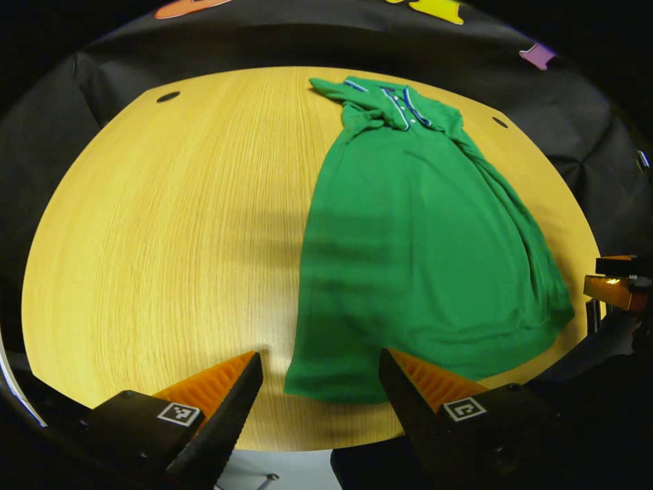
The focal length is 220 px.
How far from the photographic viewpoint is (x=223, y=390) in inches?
2.94

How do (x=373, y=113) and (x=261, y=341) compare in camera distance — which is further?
(x=373, y=113)

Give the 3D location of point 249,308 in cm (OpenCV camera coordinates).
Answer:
(-5.9, 5.5, 15.3)

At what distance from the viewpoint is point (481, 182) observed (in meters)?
0.23

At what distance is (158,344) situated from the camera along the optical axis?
0.415ft

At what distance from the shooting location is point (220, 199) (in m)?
0.18

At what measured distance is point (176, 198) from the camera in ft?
0.59

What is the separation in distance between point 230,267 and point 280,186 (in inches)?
3.77

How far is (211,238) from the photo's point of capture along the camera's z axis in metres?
0.17

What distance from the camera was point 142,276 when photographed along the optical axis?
0.477 feet

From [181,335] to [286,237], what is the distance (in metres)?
0.13

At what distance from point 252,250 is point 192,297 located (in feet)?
0.22

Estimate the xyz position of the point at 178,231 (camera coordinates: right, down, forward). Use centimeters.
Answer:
(-13.5, -1.5, 16.7)

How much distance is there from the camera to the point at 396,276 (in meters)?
0.17

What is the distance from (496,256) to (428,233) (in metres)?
0.10

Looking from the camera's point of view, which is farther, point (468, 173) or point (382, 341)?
point (468, 173)

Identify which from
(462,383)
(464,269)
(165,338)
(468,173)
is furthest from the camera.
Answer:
(468,173)

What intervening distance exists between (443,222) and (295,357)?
0.632ft

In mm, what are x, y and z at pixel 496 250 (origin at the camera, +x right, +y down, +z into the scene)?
(190, 5, 190)

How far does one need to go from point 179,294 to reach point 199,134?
0.770 feet

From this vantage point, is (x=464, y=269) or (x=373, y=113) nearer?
(x=464, y=269)

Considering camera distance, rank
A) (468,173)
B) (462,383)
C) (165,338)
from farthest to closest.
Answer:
(468,173) > (165,338) > (462,383)

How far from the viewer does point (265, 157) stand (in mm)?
209
